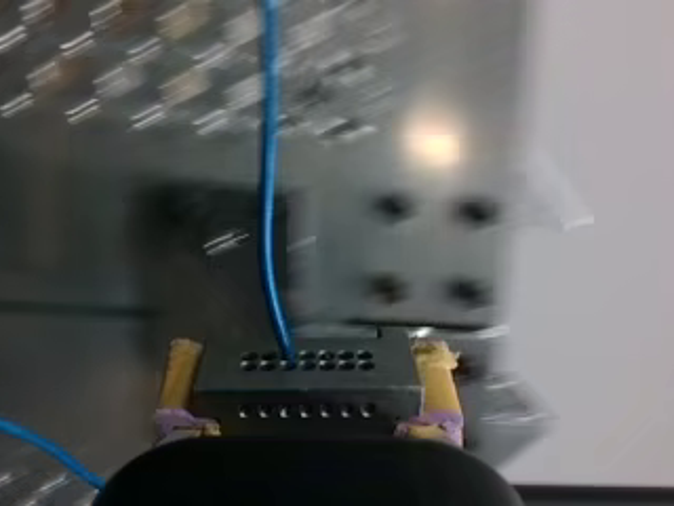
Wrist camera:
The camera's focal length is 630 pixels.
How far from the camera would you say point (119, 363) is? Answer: 21.8 cm
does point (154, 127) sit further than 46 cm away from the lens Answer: No
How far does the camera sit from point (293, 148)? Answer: 20.9 cm
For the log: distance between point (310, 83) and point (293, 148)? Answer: 2.1 cm
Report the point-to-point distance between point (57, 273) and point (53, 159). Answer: 3.8 cm
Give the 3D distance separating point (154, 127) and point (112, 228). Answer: 3.6 cm
